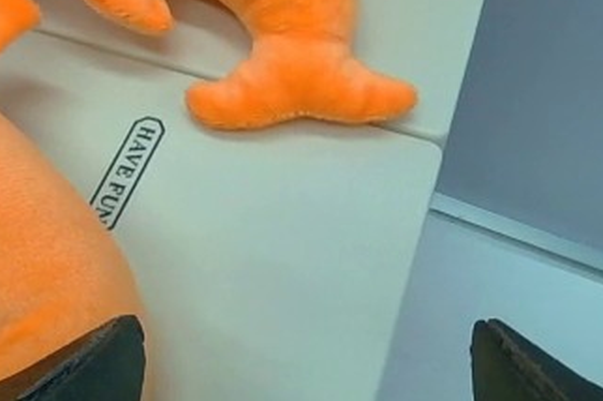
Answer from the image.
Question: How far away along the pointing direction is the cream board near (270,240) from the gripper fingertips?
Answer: 1.9 in

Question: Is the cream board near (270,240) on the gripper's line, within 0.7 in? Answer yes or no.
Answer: no

